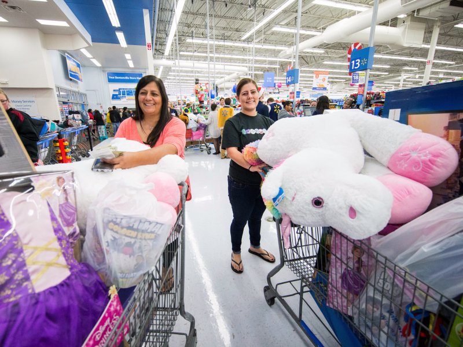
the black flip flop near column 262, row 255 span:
0.25 m
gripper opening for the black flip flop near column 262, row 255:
0.08 m
